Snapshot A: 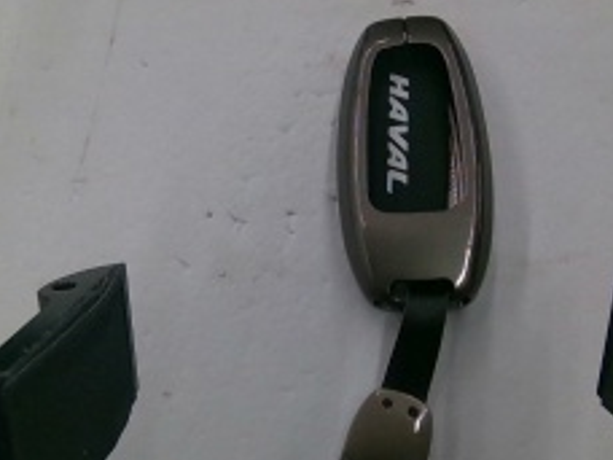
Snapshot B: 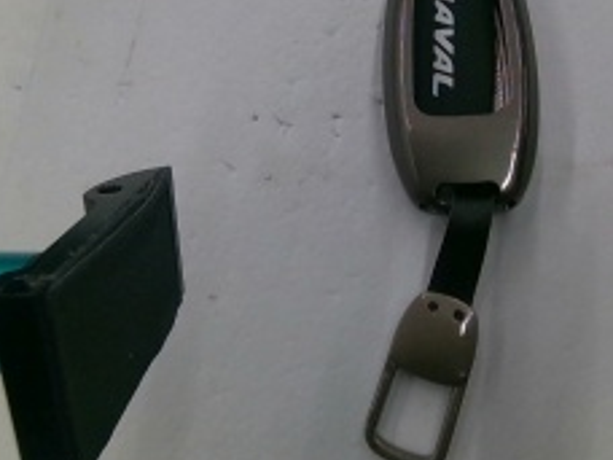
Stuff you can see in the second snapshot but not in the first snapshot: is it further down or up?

down

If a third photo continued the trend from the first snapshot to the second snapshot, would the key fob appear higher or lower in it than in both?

higher

